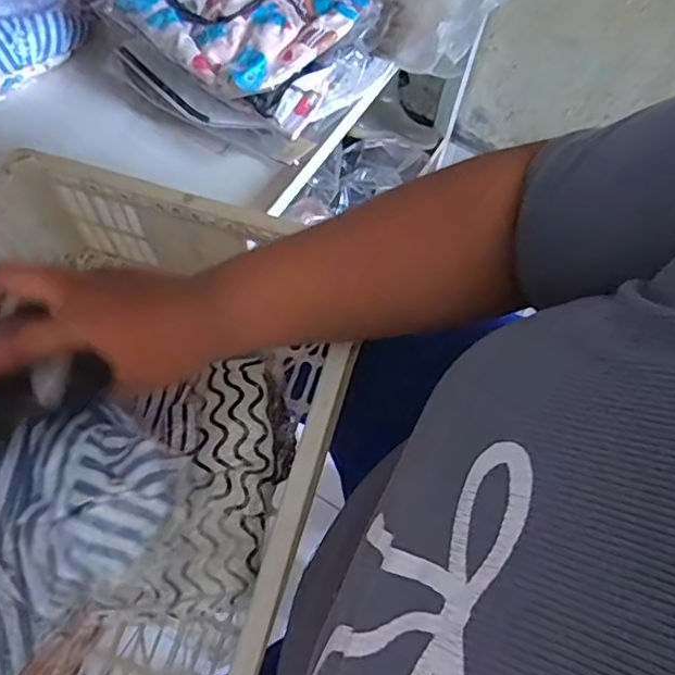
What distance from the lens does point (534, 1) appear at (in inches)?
39.93

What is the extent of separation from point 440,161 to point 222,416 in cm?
102.9

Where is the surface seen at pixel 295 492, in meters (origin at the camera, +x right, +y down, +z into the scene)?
(-0.027, 0.099, 0.391)

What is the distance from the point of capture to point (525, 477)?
21.5 cm

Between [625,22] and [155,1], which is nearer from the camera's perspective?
[155,1]

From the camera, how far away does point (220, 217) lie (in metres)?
0.477

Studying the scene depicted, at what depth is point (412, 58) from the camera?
2.339 feet

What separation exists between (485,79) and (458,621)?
118.1 centimetres

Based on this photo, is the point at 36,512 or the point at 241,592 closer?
the point at 36,512

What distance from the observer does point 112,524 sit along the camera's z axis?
32.3 centimetres

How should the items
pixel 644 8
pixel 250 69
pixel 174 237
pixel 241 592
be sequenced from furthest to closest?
pixel 644 8
pixel 250 69
pixel 174 237
pixel 241 592

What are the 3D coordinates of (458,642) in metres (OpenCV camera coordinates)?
(0.040, 0.100, 0.203)

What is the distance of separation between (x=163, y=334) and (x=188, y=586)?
0.662 feet

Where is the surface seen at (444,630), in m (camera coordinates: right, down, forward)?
(0.036, 0.099, 0.209)

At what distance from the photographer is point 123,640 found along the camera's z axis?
45.2 cm

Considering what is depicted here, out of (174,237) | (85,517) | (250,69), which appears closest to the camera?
(85,517)

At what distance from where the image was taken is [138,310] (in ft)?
1.198

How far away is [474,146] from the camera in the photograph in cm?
135.1

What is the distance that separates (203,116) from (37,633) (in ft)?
1.761

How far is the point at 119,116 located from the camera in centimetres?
71.2

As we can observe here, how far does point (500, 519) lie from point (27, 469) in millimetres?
269

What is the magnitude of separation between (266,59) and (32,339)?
425 millimetres

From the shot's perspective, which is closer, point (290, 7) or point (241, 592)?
point (241, 592)
